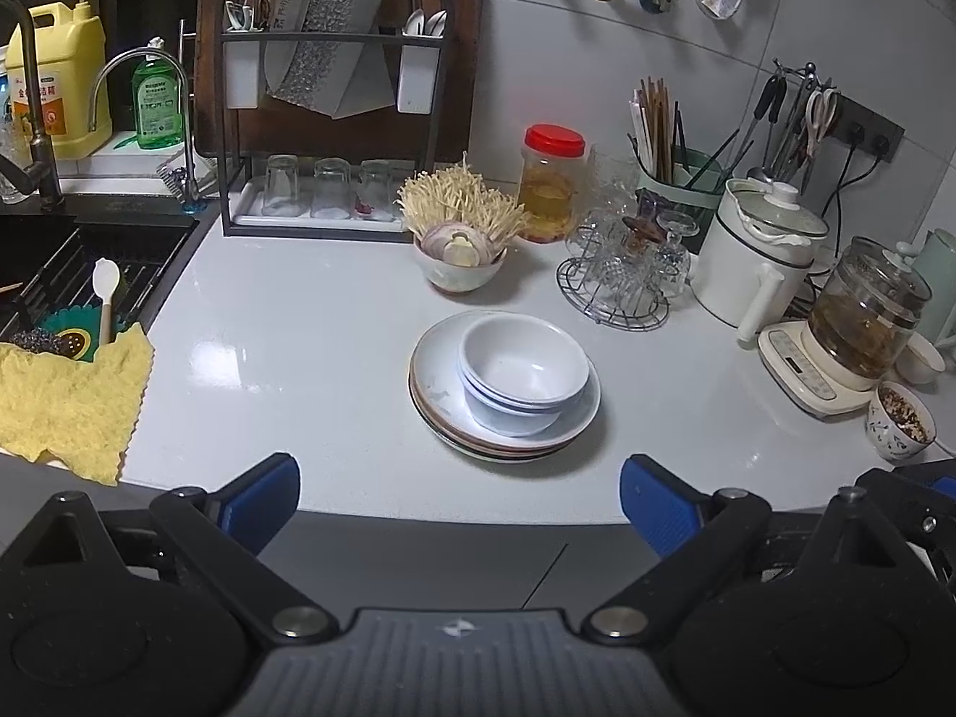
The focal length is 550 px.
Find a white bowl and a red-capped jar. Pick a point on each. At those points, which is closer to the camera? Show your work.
White bowl: pixel (525, 362), depth ≈ 54.9 cm
Red-capped jar: pixel (548, 186), depth ≈ 80.1 cm
Compare the depths: 54.9 < 80.1
Closer: white bowl
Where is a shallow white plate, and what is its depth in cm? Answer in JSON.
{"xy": [436, 352], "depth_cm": 56.0}
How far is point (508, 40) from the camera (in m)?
0.734
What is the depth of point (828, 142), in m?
0.828
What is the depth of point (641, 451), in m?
0.540
